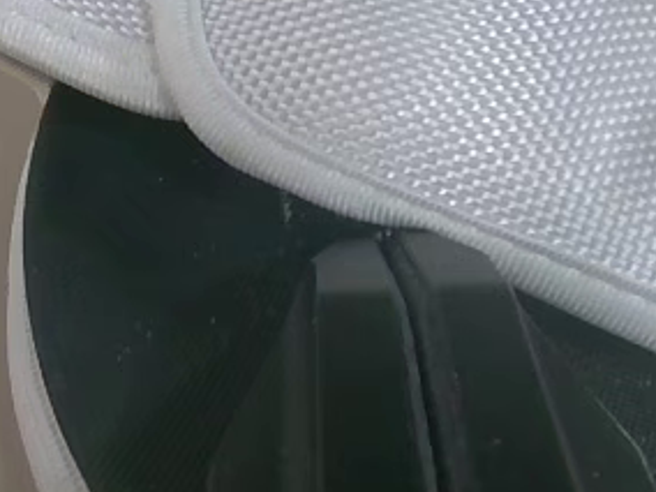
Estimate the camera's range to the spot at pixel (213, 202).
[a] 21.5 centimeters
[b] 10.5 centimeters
b

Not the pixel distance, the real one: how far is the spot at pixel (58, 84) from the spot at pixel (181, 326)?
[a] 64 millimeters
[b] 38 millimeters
b

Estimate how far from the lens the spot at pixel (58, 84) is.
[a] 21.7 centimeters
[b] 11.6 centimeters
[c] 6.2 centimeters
b

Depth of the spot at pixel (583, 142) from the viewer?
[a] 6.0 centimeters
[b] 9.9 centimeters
b

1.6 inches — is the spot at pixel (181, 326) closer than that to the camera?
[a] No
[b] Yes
a

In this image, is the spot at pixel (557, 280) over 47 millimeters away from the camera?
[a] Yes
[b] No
a

